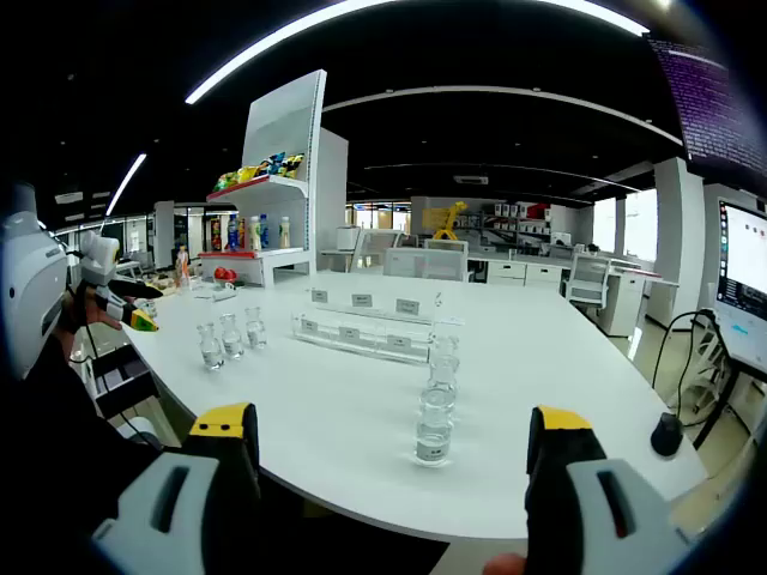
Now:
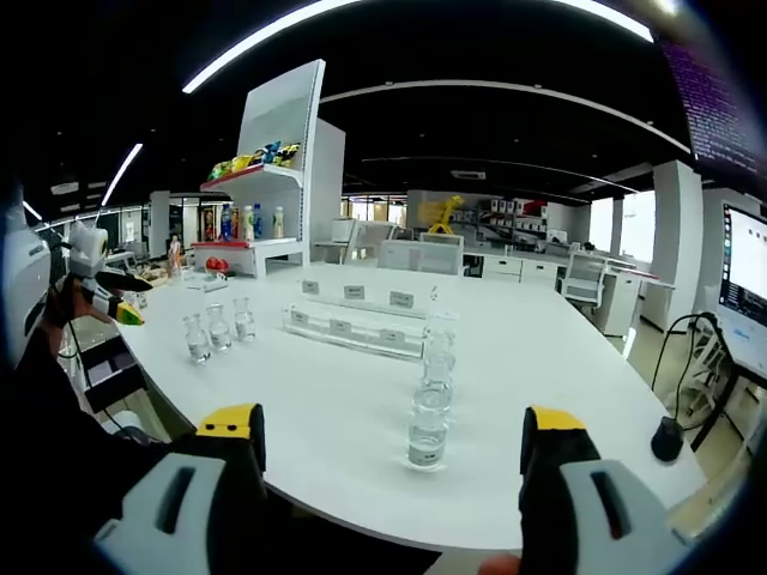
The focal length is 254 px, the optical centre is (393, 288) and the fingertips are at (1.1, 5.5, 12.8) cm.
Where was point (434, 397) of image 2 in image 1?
[439, 395]
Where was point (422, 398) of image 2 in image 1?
[428, 397]
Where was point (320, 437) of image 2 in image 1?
[331, 437]
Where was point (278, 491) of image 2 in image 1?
[290, 486]
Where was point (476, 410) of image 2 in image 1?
[481, 411]
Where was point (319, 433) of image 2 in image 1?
[330, 433]
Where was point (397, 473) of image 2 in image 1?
[404, 468]
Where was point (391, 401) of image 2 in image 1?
[398, 405]
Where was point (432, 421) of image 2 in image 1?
[437, 417]
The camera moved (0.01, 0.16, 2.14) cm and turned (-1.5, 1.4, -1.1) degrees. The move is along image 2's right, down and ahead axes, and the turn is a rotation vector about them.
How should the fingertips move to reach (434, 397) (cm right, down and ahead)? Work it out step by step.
In image 1: (439, 395)
Lens distortion: small
Corrected for the turn = (439, 395) rotated by (1.5, -1.4, 1.1) degrees = (430, 388)
Disparity in y = 388 - 397 = -9 px, too small to triangulate
Estimated depth ≈ 22.5 cm
Right of the camera ≈ 3.9 cm
Down from the camera ≈ 10.4 cm
Offset = (right, down, depth) - fingertips = (3.9, 10.4, 22.5) - (1.1, 5.5, 12.8) = (2.8, 4.9, 9.7) cm
Between the fingers? no
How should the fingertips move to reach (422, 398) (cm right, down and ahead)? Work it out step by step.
In image 1: (428, 397)
Lens distortion: small
Corrected for the turn = (428, 397) rotated by (1.5, -1.4, 1.1) degrees = (419, 389)
Disparity in y = 389 - 398 = -9 px, too small to triangulate
Estimated depth ≈ 22.5 cm
Right of the camera ≈ 2.7 cm
Down from the camera ≈ 10.5 cm
Offset = (right, down, depth) - fingertips = (2.7, 10.5, 22.5) - (1.1, 5.5, 12.8) = (1.6, 5.0, 9.7) cm
Between the fingers? no
